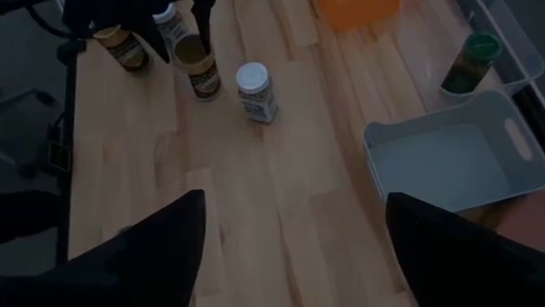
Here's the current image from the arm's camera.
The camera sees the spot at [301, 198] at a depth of 20 inches.
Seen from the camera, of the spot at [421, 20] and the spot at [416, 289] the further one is the spot at [421, 20].
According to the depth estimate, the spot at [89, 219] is 21 inches from the camera.
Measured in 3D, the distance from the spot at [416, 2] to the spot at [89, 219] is 26 inches.
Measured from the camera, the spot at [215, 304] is 19 inches away.
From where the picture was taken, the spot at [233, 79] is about 24 inches away.
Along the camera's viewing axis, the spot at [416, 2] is 23 inches out.
